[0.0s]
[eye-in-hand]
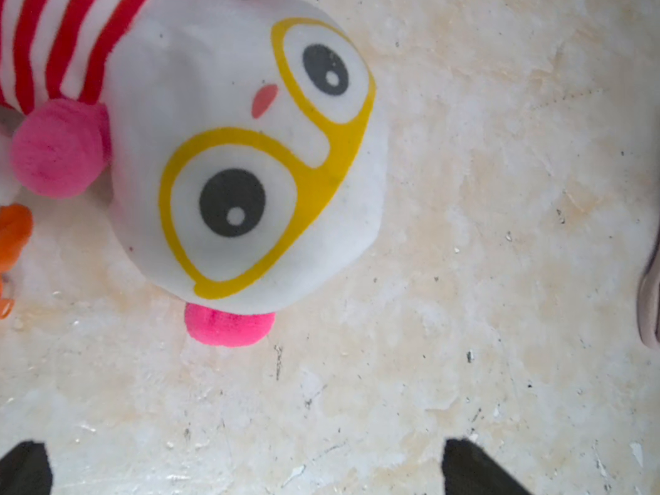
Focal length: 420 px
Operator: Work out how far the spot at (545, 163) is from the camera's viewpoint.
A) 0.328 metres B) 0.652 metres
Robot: A)
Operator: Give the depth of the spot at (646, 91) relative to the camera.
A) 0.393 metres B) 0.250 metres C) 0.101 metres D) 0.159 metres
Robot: A)
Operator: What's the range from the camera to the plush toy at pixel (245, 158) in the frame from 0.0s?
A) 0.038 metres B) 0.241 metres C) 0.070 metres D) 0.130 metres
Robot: D)
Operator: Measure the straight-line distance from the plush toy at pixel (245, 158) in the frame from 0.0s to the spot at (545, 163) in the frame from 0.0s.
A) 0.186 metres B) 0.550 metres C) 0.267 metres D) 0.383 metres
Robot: C)
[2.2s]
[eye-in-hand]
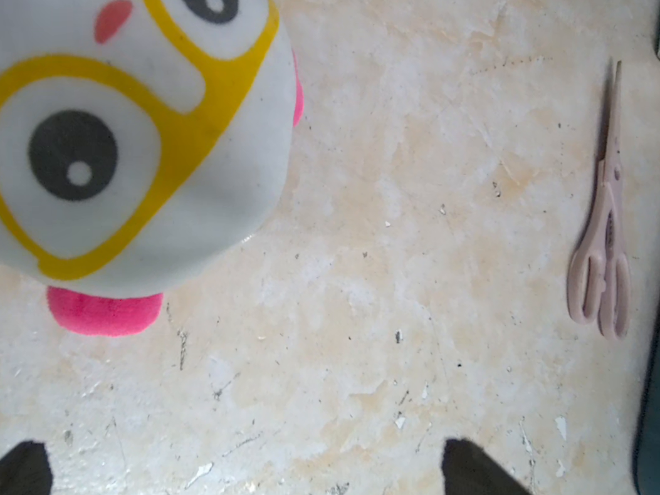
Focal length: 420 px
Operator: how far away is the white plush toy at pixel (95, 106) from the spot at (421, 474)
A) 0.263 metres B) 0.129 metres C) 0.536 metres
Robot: A)
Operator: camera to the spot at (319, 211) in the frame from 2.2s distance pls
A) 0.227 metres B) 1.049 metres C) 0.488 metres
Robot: A)
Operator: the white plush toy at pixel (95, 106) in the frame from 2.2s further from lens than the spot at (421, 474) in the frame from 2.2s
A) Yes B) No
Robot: B)
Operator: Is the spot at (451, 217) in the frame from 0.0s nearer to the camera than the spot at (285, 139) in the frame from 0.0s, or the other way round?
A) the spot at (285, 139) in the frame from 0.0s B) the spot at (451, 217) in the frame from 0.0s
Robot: A)
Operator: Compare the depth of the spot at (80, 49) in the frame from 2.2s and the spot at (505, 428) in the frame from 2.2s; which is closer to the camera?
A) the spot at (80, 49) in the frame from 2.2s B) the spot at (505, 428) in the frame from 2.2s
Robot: A)
